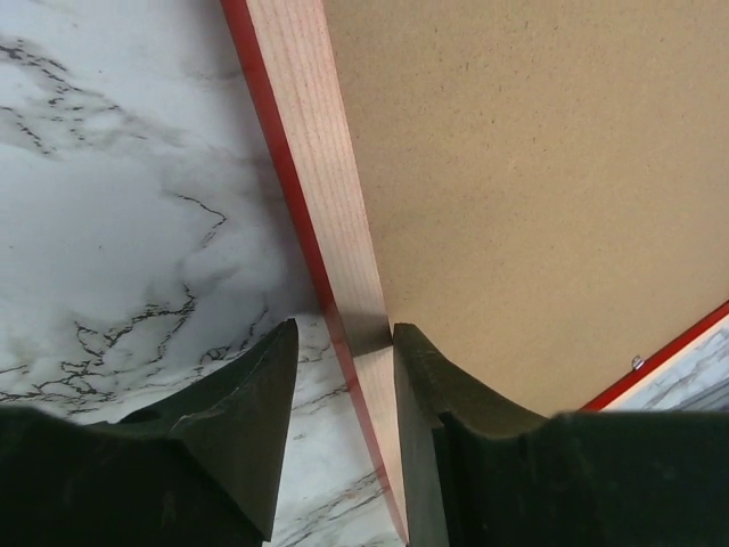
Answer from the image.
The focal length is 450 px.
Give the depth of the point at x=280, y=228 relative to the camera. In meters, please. Approximately 0.133 m.
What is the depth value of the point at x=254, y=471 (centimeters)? Its depth is about 9.1 cm.
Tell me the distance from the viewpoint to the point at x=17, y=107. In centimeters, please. I'd estimate 8.9 cm.
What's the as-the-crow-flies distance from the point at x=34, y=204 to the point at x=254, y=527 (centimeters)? 8.5 cm or so.
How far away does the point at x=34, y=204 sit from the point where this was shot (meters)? Around 0.099 m.
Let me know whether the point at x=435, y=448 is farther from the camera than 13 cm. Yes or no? no
